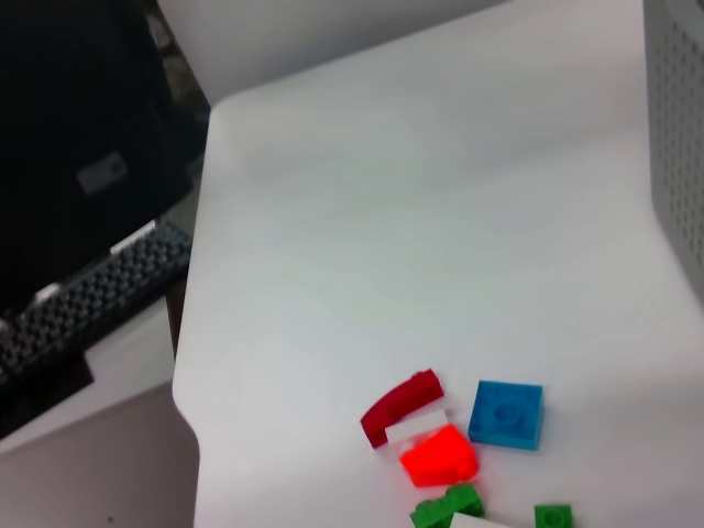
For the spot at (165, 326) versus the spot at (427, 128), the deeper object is the spot at (165, 326).
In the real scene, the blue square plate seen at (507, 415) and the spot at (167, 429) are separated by 0.544 meters, point to point.
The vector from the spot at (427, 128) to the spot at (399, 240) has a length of 0.135 meters.
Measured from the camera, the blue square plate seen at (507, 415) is 0.325 meters away.
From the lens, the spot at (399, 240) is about 0.457 meters away.
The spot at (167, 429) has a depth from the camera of 0.770 meters.
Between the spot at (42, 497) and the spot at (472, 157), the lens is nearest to the spot at (472, 157).
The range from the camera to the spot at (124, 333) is 0.803 meters.
